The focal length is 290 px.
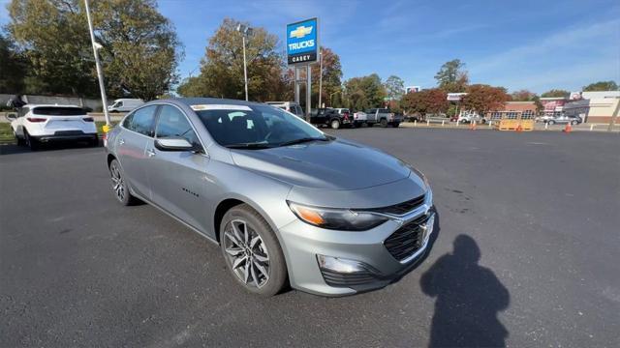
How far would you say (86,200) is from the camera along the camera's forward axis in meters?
4.60

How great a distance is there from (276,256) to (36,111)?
11138 millimetres

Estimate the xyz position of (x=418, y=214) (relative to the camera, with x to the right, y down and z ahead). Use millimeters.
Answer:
(813, 300, 2162)

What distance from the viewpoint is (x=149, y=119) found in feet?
11.6

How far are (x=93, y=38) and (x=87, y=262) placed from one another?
51.3 feet

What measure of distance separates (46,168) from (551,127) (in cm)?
4305

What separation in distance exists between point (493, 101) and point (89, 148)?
171 ft

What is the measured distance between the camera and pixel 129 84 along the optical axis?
31.5m

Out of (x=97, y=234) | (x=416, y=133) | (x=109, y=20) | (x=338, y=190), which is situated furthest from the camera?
(x=109, y=20)

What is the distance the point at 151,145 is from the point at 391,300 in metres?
2.93

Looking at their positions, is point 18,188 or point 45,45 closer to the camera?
point 18,188

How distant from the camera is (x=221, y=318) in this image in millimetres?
2113

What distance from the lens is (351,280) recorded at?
1910 mm

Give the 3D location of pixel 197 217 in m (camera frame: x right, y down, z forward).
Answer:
(-1.05, 0.40, 2.70)

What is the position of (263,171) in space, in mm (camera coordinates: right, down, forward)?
(-355, -18, 2189)

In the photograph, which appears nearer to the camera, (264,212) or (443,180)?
(264,212)

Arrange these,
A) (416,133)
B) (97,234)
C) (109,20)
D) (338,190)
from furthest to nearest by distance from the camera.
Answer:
(109,20)
(416,133)
(97,234)
(338,190)

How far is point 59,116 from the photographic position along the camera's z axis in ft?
30.4

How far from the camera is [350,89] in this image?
68.9m

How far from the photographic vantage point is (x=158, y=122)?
3.35m

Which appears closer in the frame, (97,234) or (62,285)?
(62,285)

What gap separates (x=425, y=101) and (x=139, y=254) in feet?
184

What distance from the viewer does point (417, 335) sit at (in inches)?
77.4
